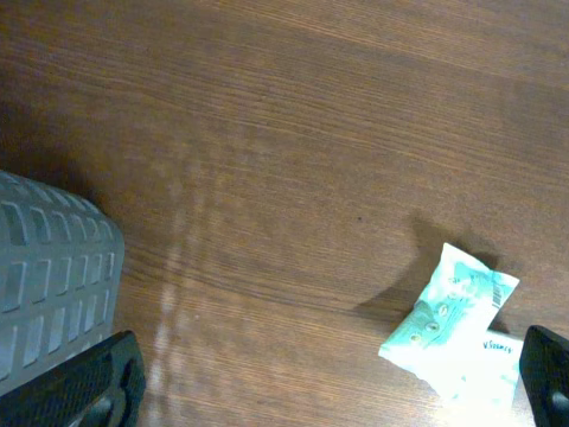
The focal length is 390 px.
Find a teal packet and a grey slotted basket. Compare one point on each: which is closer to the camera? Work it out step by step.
Teal packet: at (434, 344), depth ≈ 33.6 cm
Grey slotted basket: at (39, 247), depth ≈ 22.4 cm
Compare the depths: 22.4 < 33.6
Closer: grey slotted basket
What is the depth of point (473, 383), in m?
0.36
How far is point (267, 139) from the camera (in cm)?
37.9
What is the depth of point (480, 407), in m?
0.38
